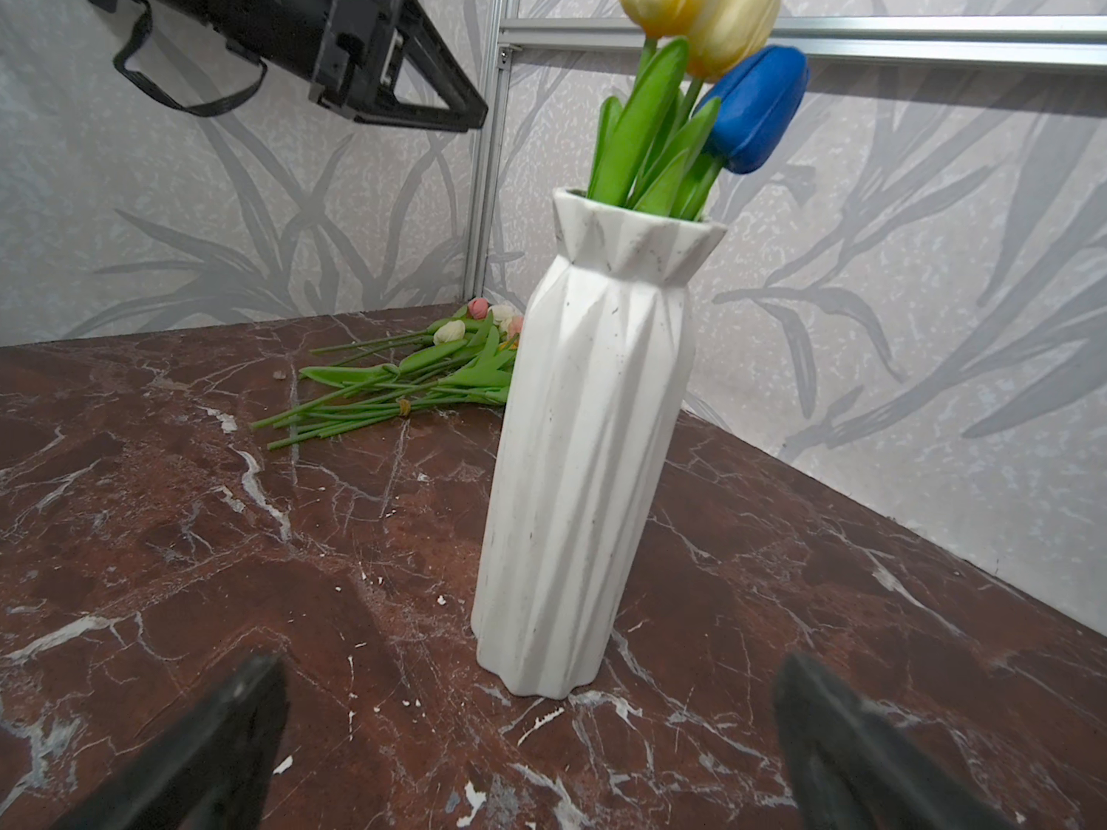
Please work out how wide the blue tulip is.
Approximately 30mm.
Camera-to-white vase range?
I'd estimate 195mm.
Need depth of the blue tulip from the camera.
I'd estimate 182mm.
